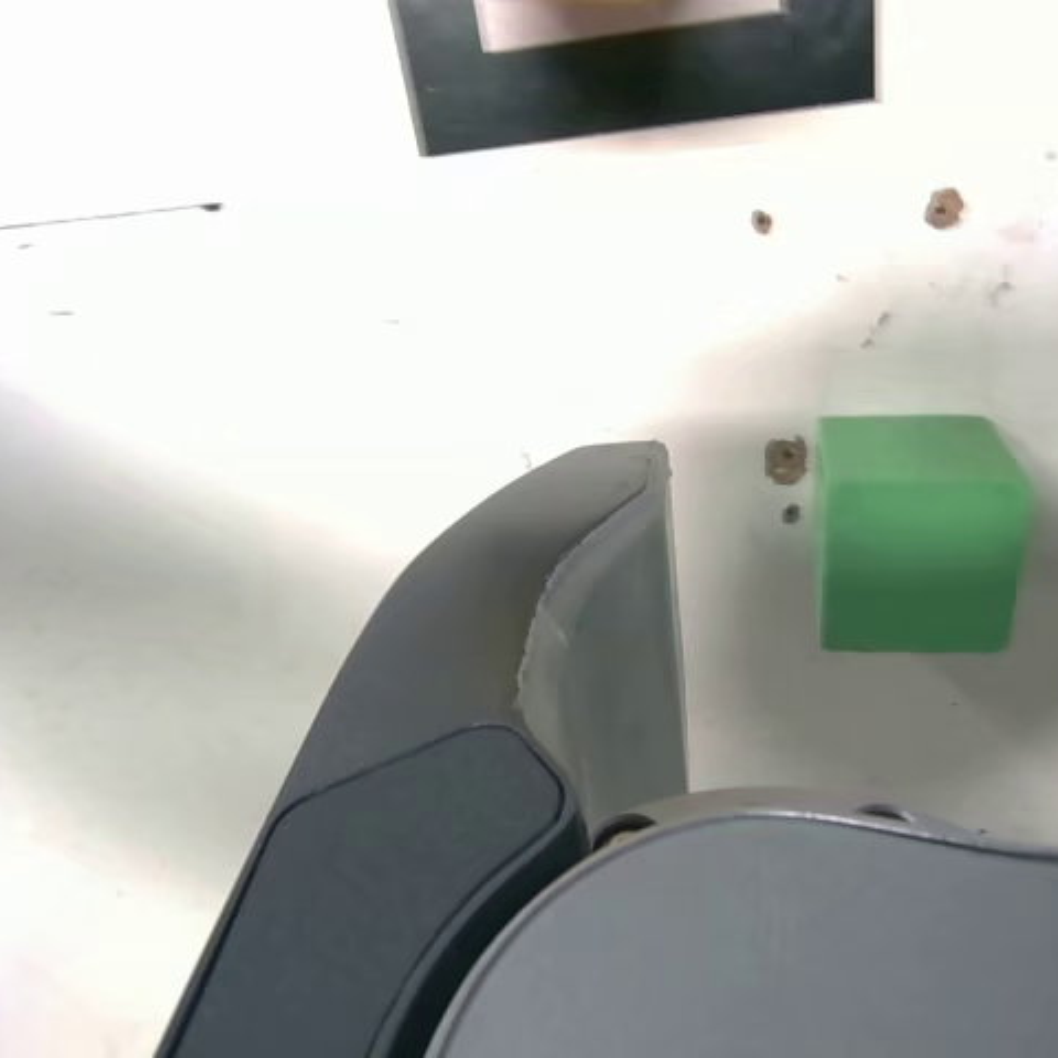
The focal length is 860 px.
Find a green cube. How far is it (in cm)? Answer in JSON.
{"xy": [918, 536], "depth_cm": 16.9}
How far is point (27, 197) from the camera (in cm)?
20.0
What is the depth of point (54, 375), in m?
0.220
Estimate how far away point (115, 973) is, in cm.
32.9
